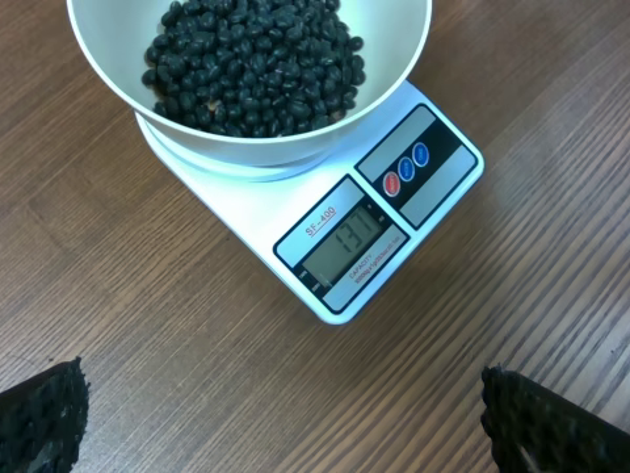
**How far is the spot at (318, 191) from where the picture was taken (inches)? Just the number.**
10.2

**How far off is the spot at (478, 145) from whoever took this picture (inches)? Just the number.**
12.1

**Check which of the spot at (448, 103) and the spot at (364, 55) is farther from the camera.**
spot at (448, 103)

**How far is the spot at (448, 103) to the spot at (478, 145) (inches)? Just the number.**
1.5

